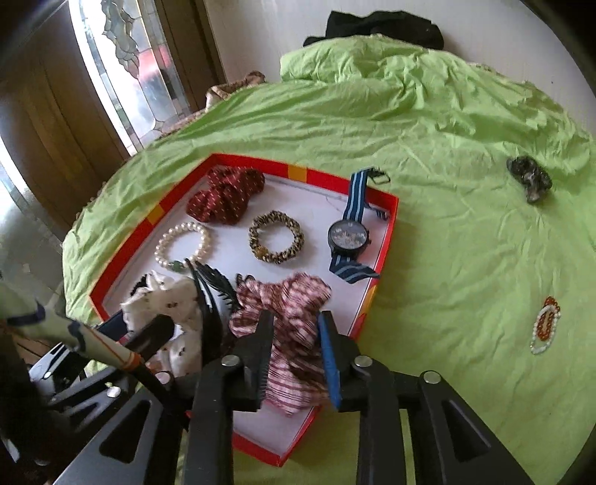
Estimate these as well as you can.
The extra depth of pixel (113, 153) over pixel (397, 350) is 467 mm.
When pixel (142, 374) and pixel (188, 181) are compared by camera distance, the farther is pixel (188, 181).
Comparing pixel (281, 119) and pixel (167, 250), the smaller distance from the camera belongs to pixel (167, 250).
